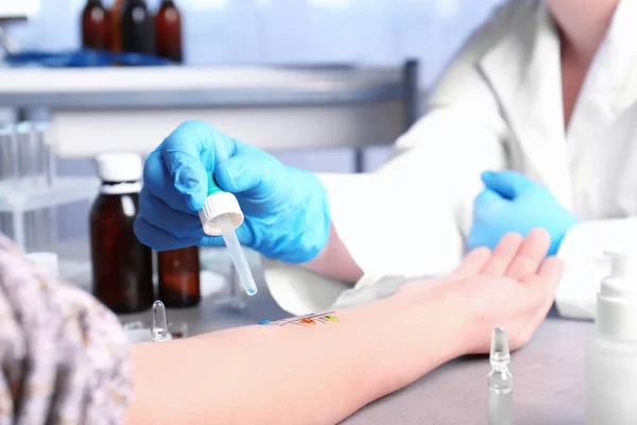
The true width of the blue latex glove at x=241, y=174 is 3 in.
The width of the brown bottle in background at x=120, y=238 is 2 in.
The overall length of the brown bottle in background at x=120, y=238 works out to 5 in.
